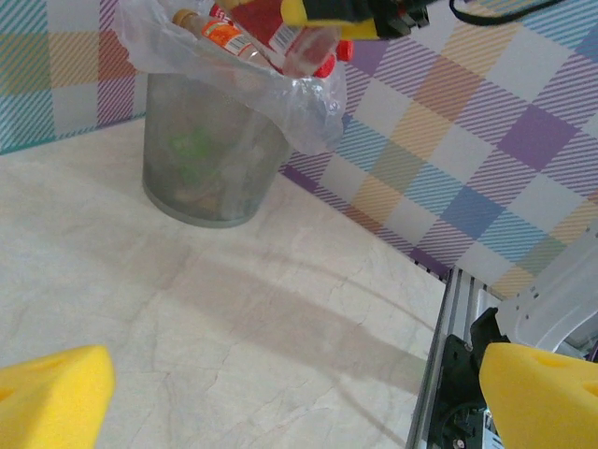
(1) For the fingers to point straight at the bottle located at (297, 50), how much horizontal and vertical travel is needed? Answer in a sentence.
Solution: Pointing the fingers straight at the bottle located at (297, 50) calls for a shift of 0.00 metres to the right and 0.07 metres up.
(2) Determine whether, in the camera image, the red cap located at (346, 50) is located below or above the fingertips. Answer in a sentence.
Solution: In the camera image, the red cap located at (346, 50) is above the fingertips.
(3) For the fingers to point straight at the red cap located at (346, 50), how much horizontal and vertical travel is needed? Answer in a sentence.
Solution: Pointing the fingers straight at the red cap located at (346, 50) calls for a shift of 0.06 metres to the right and 0.07 metres up.
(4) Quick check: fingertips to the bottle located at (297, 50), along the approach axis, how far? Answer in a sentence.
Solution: Along the gripper's pointing direction, the bottle located at (297, 50) lies ahead of the fingertips by 0.28 metres.
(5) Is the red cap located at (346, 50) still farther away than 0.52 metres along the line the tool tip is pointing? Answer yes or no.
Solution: No
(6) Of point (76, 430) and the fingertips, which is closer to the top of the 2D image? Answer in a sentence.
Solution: The fingertips are closer to the top edge than point (76, 430).
